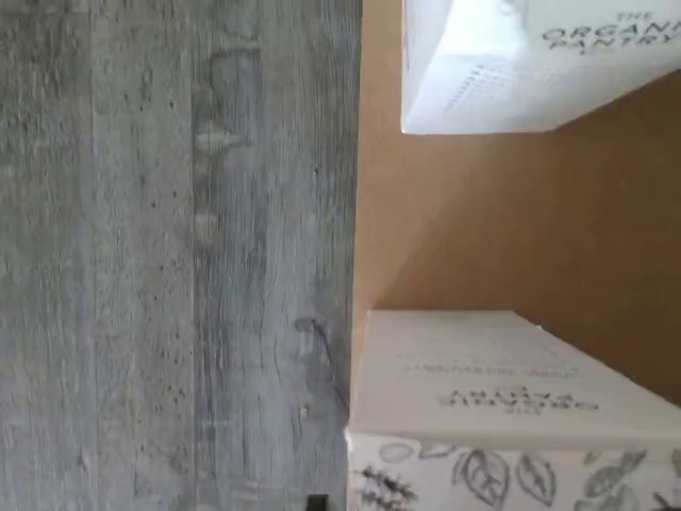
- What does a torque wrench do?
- It tightens a fastener to a chosen torque.
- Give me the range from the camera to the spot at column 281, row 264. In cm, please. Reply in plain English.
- Measured from the camera, the spot at column 281, row 264 is 36.2 centimetres away.
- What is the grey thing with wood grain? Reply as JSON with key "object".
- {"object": "wood-look plank surface"}
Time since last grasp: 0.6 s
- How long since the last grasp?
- It has been 0.6 s since the last grasp.
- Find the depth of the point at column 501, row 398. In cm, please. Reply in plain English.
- The point at column 501, row 398 appears at a camera distance of 13.0 centimetres.
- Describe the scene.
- Two white boxes with printed lettering sit on a plain brown surface on the right. To the left is a grey, wood-grain surface with visible planks and knots.
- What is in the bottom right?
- A white box with printed leaves
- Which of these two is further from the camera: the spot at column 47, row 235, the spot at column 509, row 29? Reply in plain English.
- In terms of distance to the camera, between the spot at column 47, row 235 and the spot at column 509, row 29 the larger belongs to the spot at column 47, row 235.
